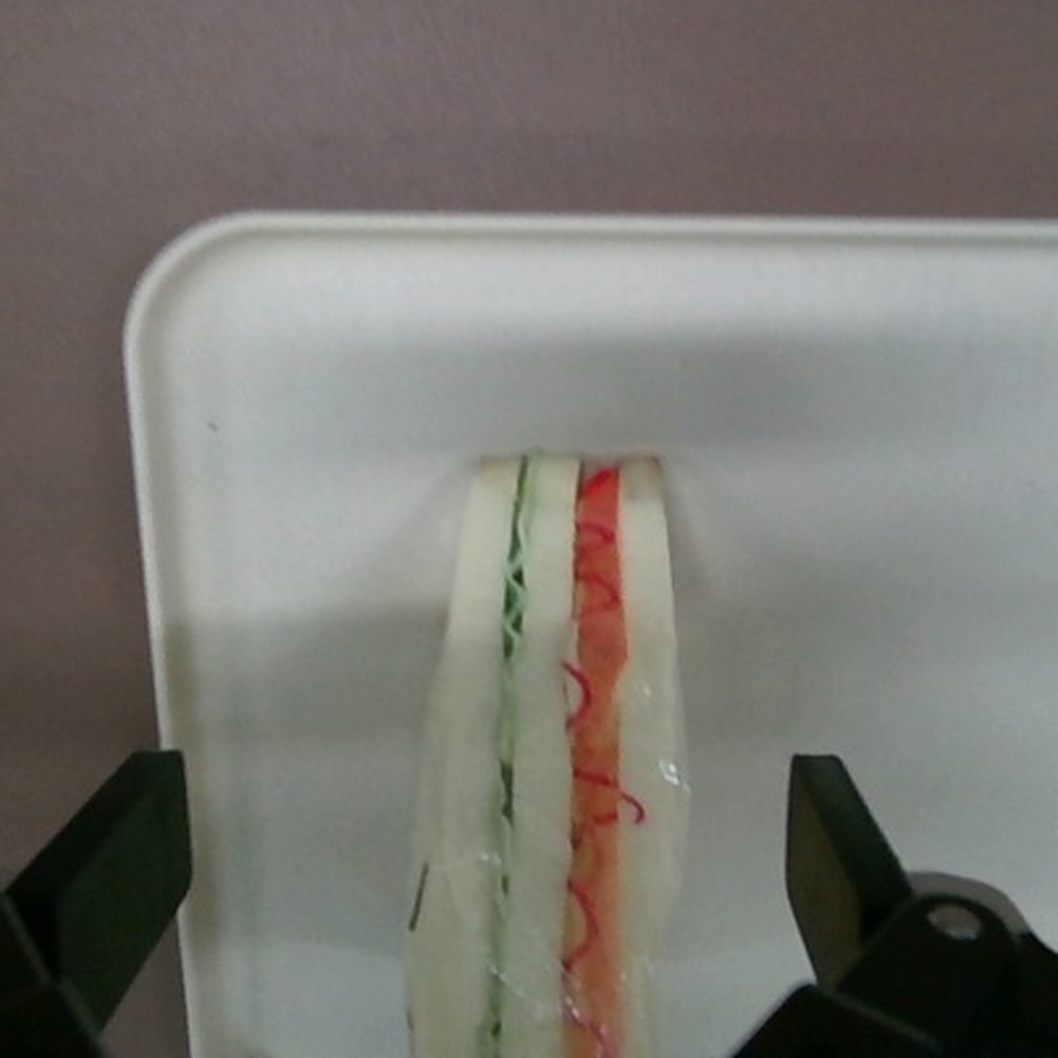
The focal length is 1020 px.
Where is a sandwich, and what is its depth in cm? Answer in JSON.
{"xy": [552, 718], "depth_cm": 21.0}
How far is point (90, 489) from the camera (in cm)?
25.8
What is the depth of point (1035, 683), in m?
0.280
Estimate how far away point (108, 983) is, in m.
0.123
